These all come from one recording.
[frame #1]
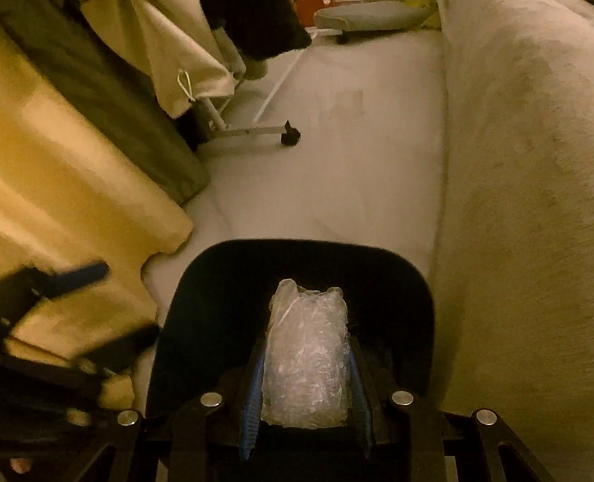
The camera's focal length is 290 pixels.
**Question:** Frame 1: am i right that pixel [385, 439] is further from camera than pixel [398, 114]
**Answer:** No

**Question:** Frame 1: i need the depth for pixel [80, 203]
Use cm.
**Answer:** 40.8 centimetres

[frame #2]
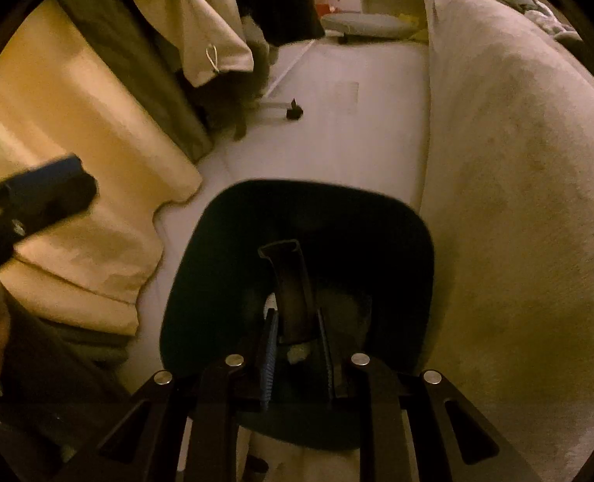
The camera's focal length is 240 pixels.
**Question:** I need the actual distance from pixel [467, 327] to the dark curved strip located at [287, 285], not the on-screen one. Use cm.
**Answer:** 11.3 centimetres

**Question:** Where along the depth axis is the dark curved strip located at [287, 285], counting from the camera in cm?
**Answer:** 12.3 centimetres

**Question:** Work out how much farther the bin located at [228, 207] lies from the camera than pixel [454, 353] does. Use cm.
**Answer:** 11.6 centimetres

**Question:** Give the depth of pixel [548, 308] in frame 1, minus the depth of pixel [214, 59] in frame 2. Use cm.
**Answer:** -22.6 centimetres

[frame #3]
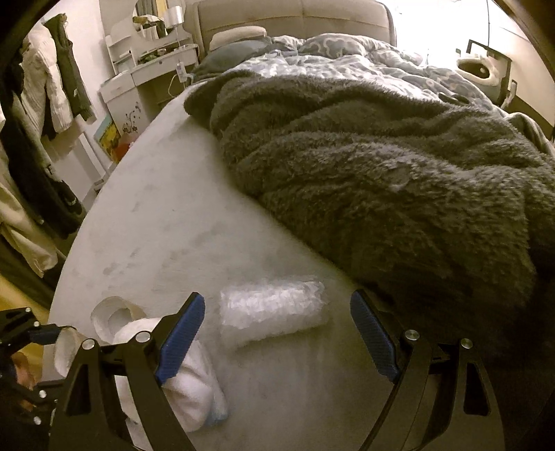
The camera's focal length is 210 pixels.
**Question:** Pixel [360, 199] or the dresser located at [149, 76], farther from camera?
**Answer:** The dresser located at [149, 76]

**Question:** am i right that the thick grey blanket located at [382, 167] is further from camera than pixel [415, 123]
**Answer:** No

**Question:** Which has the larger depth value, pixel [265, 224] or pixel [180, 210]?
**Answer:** Pixel [180, 210]

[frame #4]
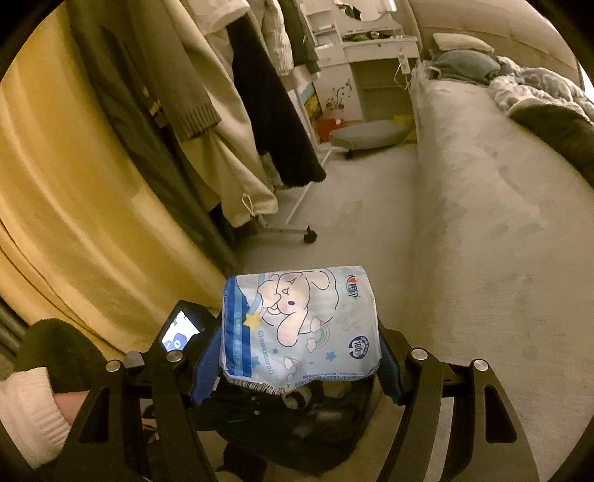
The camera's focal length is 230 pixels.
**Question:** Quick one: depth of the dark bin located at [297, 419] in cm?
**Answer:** 42.0 centimetres

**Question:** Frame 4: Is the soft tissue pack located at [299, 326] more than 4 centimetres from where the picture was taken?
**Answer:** Yes

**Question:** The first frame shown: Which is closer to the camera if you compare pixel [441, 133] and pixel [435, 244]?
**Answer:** Pixel [435, 244]

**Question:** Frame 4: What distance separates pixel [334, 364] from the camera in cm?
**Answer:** 8.8 centimetres

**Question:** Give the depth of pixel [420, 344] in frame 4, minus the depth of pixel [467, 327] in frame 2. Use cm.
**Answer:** 4.9 centimetres

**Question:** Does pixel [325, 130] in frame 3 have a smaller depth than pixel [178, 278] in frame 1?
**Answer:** Yes

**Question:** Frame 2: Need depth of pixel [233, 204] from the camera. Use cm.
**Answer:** 22.7 centimetres

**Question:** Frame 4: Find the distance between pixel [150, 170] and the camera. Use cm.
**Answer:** 48.5 centimetres

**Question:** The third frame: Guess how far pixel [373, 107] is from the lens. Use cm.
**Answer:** 17.8 centimetres

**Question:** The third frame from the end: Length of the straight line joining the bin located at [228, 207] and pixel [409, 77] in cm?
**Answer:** 85.0 centimetres

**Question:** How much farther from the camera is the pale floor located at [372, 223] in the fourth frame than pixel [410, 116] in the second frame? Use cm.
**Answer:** 24.0 centimetres

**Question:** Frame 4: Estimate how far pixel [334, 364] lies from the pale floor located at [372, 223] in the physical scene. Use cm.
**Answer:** 77.9 centimetres

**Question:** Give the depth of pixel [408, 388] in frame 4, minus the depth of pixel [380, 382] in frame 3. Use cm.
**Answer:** -3.2 centimetres

